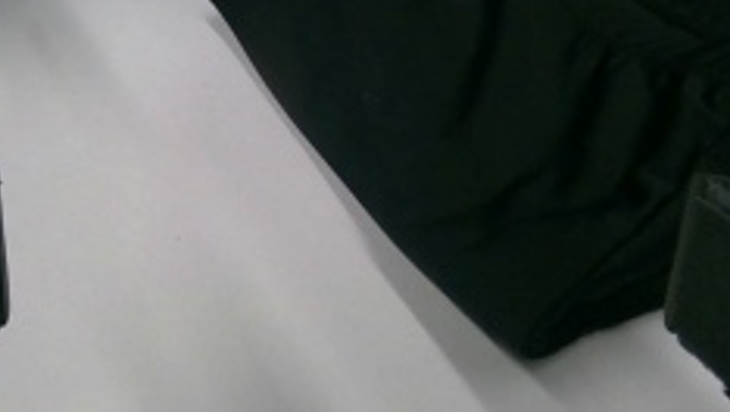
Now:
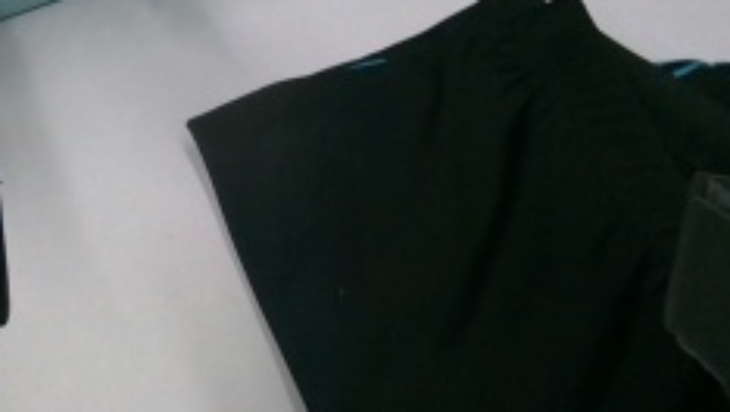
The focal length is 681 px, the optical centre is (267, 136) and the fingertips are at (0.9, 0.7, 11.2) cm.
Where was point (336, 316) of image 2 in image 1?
[360, 117]
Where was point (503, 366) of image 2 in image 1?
[502, 133]
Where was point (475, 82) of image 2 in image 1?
out of view
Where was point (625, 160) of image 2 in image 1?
out of view
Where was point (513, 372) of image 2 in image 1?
[510, 137]
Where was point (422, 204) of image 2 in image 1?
[422, 35]
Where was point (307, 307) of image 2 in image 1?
[334, 115]
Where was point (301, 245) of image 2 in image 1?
[323, 73]
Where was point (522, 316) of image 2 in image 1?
[513, 100]
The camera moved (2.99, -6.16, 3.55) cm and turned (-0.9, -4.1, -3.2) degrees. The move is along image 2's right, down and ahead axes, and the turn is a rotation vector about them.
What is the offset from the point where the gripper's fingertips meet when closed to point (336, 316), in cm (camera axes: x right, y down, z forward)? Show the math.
Same point in image 1: (360, 117)
Lens distortion: small
With the camera's turn undone = (360, 117) rotated by (0.9, 4.1, 3.2) degrees = (411, 113)
Disparity in y = 113 - 316 = -203 px
Pixels from centre = 113 - 136 = -23 px
Depth = (focal length * move down - pixels from centre * move ahead) / disparity = (681 * (-6.16) - (-23) * 3.55) / (-203) = (-4194.96 - (-81.65)) / (-203) = -4113.31 / (-203) = 20.3 cm
Right of the camera = (x - centre x) * depth / focal length = (336 - 267) * 20.3 / 681 = 2.1 cm
Down from the camera = (y - centre y) * depth / focal length = (316 - 136) * 20.3 / 681 = 5.4 cm
From the fingertips = (right, down, depth) - fingertips = (2.1, 5.4, 20.3) - (0.9, 0.7, 11.2) = (1.2, 4.7, 9.1) cm
If I closed now, would that point be between the fingertips? no
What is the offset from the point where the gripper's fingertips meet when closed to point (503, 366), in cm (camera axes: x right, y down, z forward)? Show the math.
Same point in image 1: (502, 133)
Lens distortion: small
With the camera's turn undone = (502, 133) rotated by (0.9, 4.1, 3.2) degrees = (558, 137)
Disparity in y = 137 - 366 = -229 px
Pixels from centre = 137 - 136 = 1 px
Depth = (focal length * move down - pixels from centre * move ahead) / disparity = (681 * (-6.16) - 1 * 3.55) / (-229) = (-4194.96 - 3.55) / (-229) = -4198.51 / (-229) = 18.3 cm
Right of the camera = (x - centre x) * depth / focal length = (503 - 267) * 18.3 / 681 = 6.3 cm
Down from the camera = (y - centre y) * depth / focal length = (366 - 136) * 18.3 / 681 = 6.2 cm
From the fingertips = (right, down, depth) - fingertips = (6.3, 6.2, 18.3) - (0.9, 0.7, 11.2) = (5.4, 5.5, 7.1) cm
If I closed now, would that point be between the fingertips? no
